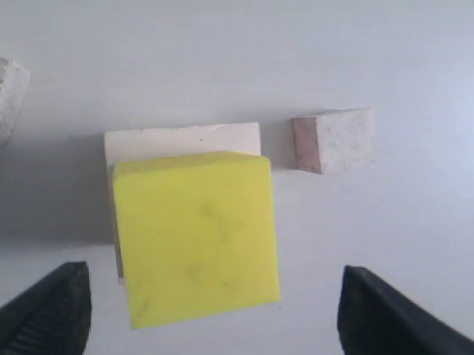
[request] Give the along-axis distance from the fingertip plane to the large cube at (x=195, y=213). [centimetres] Leave out the unit.
[reply] 4.0
[request] What move in the gripper's own frame would carry the fingertips to the tiny cube at (x=334, y=141) (centimetres)? Leave out the unit. Positive means right and down and forward.
[reply] 7.6, -0.2, 16.4
[request] Before approaching the large cube at (x=195, y=213), how far must I move horizontally and vertically to be lined up (centimetres)? Leave out the unit. Use signs: + is right and down.
[reply] -0.9, -0.7
